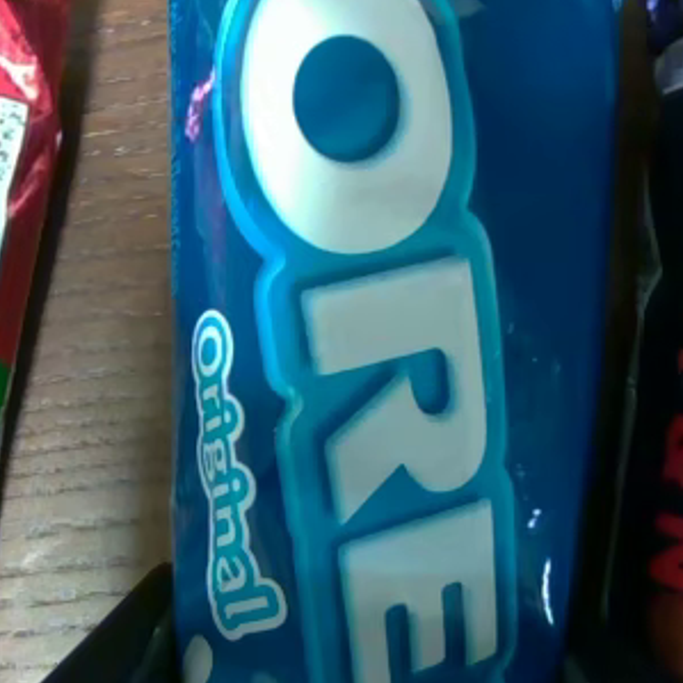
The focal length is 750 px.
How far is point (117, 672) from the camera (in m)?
0.07
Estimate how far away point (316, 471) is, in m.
0.07
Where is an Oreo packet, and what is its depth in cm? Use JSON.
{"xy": [398, 58], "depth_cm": 6.7}
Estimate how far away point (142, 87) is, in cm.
10.6
